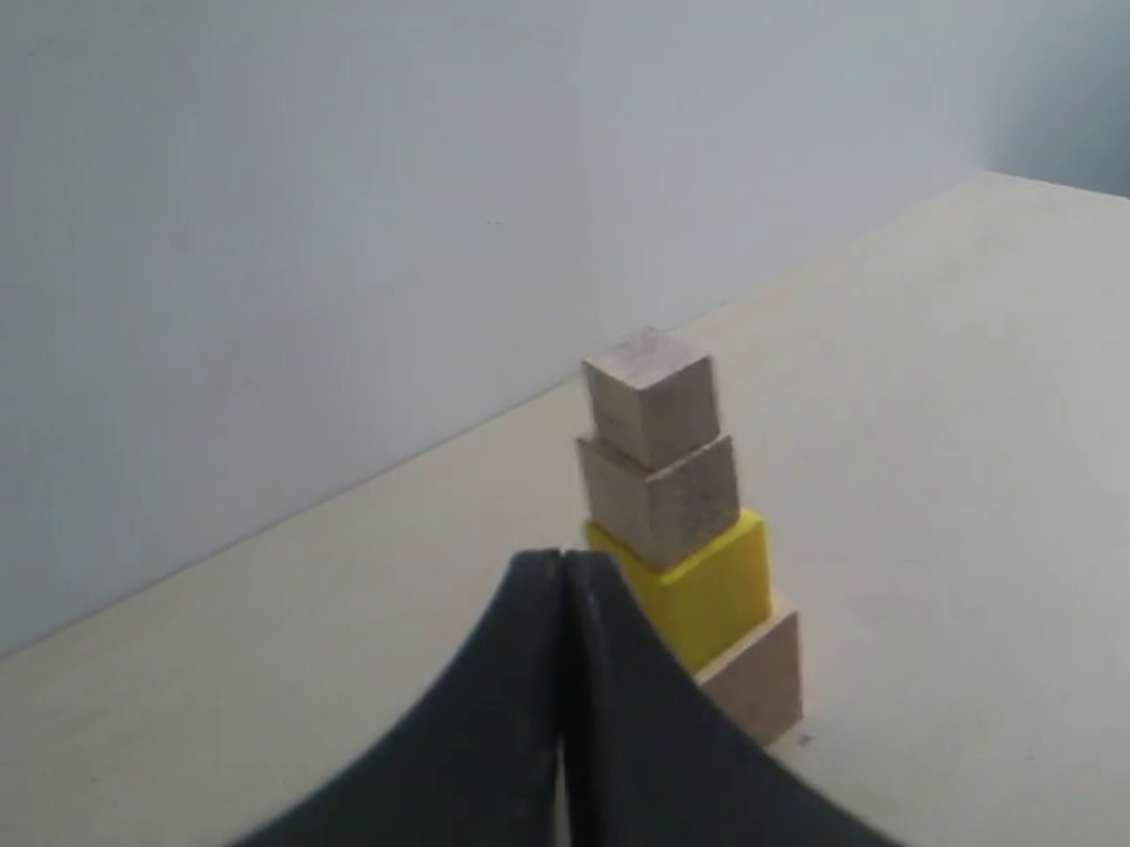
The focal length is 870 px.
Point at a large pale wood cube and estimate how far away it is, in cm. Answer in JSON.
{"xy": [654, 383], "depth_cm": 33.5}
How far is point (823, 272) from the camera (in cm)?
88.8
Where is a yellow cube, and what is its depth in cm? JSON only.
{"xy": [703, 604], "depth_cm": 38.7}
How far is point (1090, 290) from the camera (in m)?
0.782
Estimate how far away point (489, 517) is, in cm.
64.4
